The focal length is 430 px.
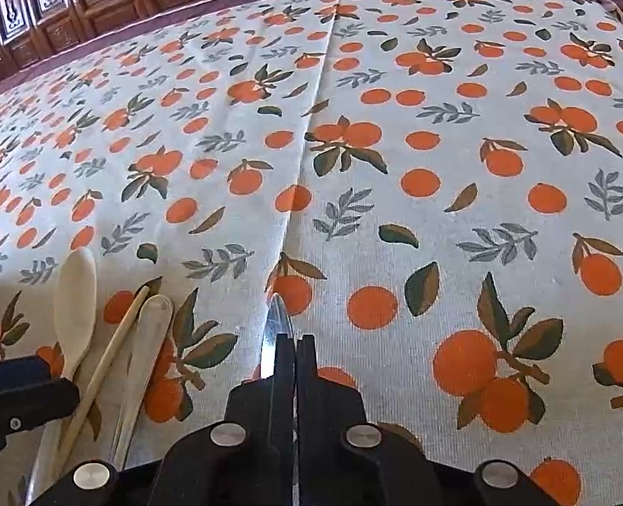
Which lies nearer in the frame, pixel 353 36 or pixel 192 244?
pixel 192 244

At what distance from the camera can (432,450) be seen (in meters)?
0.136

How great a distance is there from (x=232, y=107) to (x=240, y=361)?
0.711 ft

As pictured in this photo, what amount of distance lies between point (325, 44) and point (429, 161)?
0.199 m

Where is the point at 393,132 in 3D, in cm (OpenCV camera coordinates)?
(5.0, -7.2, 25.3)

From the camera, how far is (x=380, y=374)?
160 mm

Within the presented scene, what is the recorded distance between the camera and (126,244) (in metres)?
0.247

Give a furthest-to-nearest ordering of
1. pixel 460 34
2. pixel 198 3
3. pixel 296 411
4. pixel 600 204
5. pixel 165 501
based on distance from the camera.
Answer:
pixel 198 3
pixel 460 34
pixel 600 204
pixel 296 411
pixel 165 501

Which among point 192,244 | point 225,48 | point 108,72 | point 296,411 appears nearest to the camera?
point 296,411

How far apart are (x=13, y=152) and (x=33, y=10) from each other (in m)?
1.249

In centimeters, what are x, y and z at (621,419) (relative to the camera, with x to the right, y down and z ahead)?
(11.4, 6.1, 12.1)

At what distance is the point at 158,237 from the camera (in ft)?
0.791

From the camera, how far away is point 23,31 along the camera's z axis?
1210 millimetres

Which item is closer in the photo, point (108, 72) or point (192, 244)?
point (192, 244)

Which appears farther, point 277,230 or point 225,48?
point 225,48

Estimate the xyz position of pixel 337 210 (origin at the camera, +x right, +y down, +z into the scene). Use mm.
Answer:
(14, -22, 222)

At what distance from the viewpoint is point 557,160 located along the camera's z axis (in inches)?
8.18

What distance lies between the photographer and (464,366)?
15.3 centimetres

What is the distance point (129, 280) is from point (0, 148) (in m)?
0.401

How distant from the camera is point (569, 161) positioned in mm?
206

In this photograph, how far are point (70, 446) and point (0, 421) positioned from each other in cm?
4.7

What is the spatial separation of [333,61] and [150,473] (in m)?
0.336

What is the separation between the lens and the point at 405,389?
154mm
